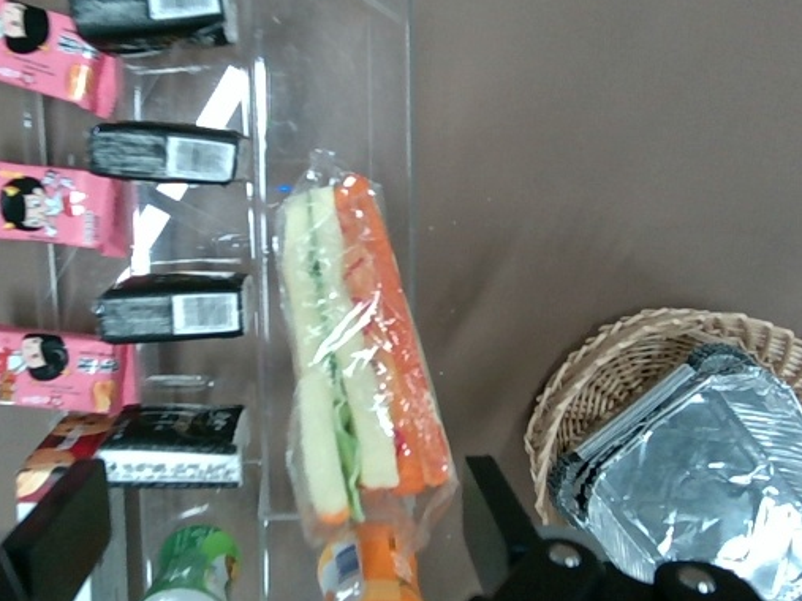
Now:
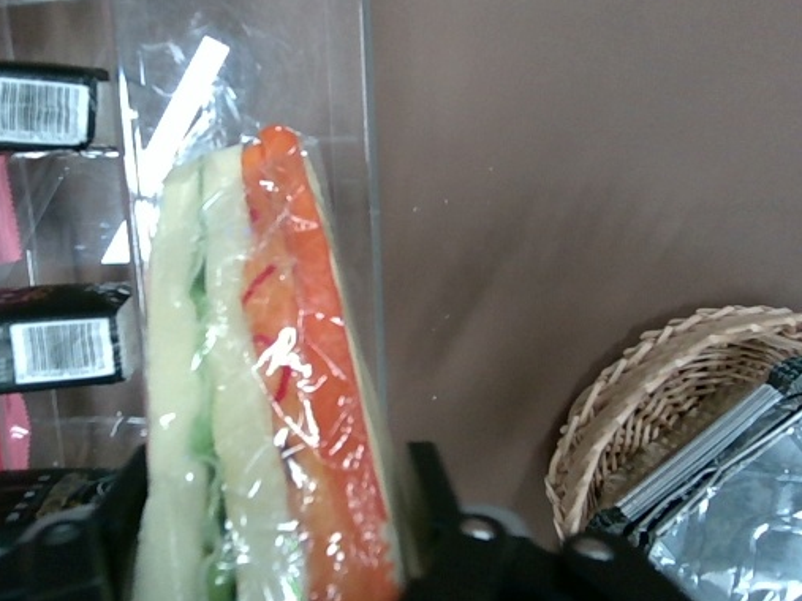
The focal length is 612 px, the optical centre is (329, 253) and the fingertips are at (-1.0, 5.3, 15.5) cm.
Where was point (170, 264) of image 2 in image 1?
[296, 258]
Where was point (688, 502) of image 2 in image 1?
[625, 446]
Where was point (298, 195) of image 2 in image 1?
[371, 219]
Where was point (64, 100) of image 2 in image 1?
[218, 153]
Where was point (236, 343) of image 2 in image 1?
[343, 302]
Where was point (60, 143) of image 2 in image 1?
[215, 179]
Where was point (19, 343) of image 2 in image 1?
[178, 308]
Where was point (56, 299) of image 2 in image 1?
[197, 281]
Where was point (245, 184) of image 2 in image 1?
[338, 211]
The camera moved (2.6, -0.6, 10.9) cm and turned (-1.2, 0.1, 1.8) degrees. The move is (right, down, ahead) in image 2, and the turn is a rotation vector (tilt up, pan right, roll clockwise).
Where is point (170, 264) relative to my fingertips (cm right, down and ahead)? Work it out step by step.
In image 1: (296, 258)
Lens distortion: small
Corrected for the turn = (296, 258) rotated by (1.2, -0.1, -1.8) degrees = (295, 246)
Disparity in x = 295 - 170 = 125 px
Pixels from centre = 295 - 329 = -34 px
Depth = (focal length * move right - pixels from centre * move ahead) / disparity = (612 * 2.6 - (-34) * 10.9) / 125 = (1591.2 - (-370.6)) / 125 = 1961.8 / 125 = 15.7 cm
Right of the camera = (x - centre x) * depth / focal length = (170 - 329) * 15.7 / 612 = -4.1 cm
Down from the camera = (y - centre y) * depth / focal length = (264 - 253) * 15.7 / 612 = 0.3 cm
Offset = (right, down, depth) - fingertips = (-4.1, 0.3, 15.7) - (-1.0, 5.3, 15.5) = (-3.1, -5.0, 0.2) cm
Between the fingers? no
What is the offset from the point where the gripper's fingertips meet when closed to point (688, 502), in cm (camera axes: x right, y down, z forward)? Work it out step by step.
In image 1: (625, 446)
Lens distortion: small
Corrected for the turn = (625, 446) rotated by (1.2, -0.1, -1.8) degrees = (628, 423)
Disparity in y = 423 - 502 = -79 px
Pixels from centre = 423 - 253 = 170 px
Depth = (focal length * move down - pixels from centre * move ahead) / disparity = (612 * (-0.6) - 170 * 10.9) / (-79) = (-367.2 - 1853) / (-79) = -2220.2 / (-79) = 28.1 cm
Right of the camera: about 16.7 cm
Down from the camera: about 11.6 cm
Offset = (right, down, depth) - fingertips = (16.7, 11.6, 28.1) - (-1.0, 5.3, 15.5) = (17.7, 6.3, 12.6) cm
Between the fingers? no
